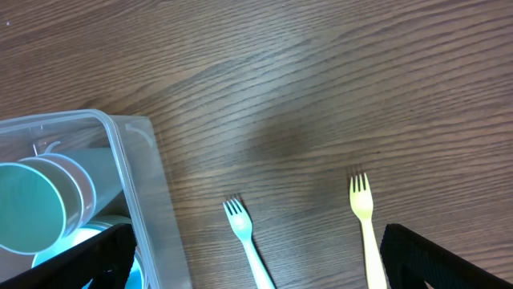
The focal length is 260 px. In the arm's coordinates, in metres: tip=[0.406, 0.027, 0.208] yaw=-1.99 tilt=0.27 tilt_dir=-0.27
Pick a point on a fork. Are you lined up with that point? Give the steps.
Fork: at (237, 215)
Where the gripper would land: (262, 145)
Gap right in the image ≈ -0.030 m
Gap up in the image ≈ -0.086 m
Image right, in the arm's axes = (cos(yaw), sin(yaw)) = (cos(-1.99), sin(-1.99)) = (-0.407, -0.913)
Image up, in the arm's axes = (-sin(yaw), cos(yaw)) = (0.913, -0.407)
Move = gap right × image right + gap up × image up = -0.030 × (-0.407, -0.913) + (-0.086) × (0.913, -0.407) = (-0.066, 0.062) m
New position = tip + move = (0.406, 0.027) + (-0.066, 0.062) = (0.340, 0.089) m
Length of the move = √((-0.066)² + 0.062²) = 0.091 m
Lined up (within 0.02 m)? 0.091 ≥ 0.02, so no
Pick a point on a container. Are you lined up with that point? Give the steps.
Container: at (136, 155)
Where the gripper would land: (262, 145)
Gap right in the image ≈ -0.124 m
Gap up in the image ≈ -0.003 m
Image right, in the arm's axes = (cos(yaw), sin(yaw)) = (cos(-1.99), sin(-1.99)) = (-0.407, -0.913)
Image up, in the arm's axes = (-sin(yaw), cos(yaw)) = (0.913, -0.407)
Move = gap right × image right + gap up × image up = -0.124 × (-0.407, -0.913) + (-0.003) × (0.913, -0.407) = (0.048, 0.114) m
New position = tip + move = (0.406, 0.027) + (0.048, 0.114) = (0.454, 0.141) m
Length of the move = √(0.048² + 0.114²) = 0.124 m
Lined up (within 0.02 m)? 0.124 ≥ 0.02, so no
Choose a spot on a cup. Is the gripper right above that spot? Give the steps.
Cup: at (33, 212)
Where the gripper would land: (262, 145)
Gap right in the image ≈ -0.187 m
Gap up in the image ≈ -0.040 m
Image right, in the arm's axes = (cos(yaw), sin(yaw)) = (cos(-1.99), sin(-1.99)) = (-0.407, -0.913)
Image up, in the arm's axes = (-sin(yaw), cos(yaw)) = (0.913, -0.407)
Move = gap right × image right + gap up × image up = -0.187 × (-0.407, -0.913) + (-0.040) × (0.913, -0.407) = (0.040, 0.187) m
New position = tip + move = (0.406, 0.027) + (0.040, 0.187) = (0.446, 0.214) m
Length of the move = √(0.040² + 0.187²) = 0.191 m
Lined up (within 0.02 m)? 0.191 ≥ 0.02, so no
